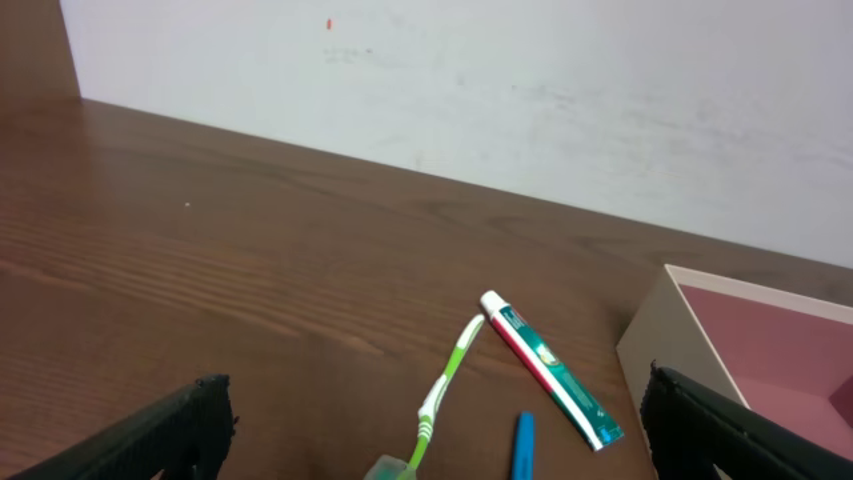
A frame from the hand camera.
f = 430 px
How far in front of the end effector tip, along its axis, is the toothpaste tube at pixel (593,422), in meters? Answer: 0.138 meters
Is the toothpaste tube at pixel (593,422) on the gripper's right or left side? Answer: right
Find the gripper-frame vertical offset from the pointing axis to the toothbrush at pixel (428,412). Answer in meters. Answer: down 0.148 meters
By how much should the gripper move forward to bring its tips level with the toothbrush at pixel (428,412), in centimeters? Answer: 12.9 centimeters
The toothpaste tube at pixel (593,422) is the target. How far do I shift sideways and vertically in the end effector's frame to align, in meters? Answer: right 0.111 meters and down 0.166 meters
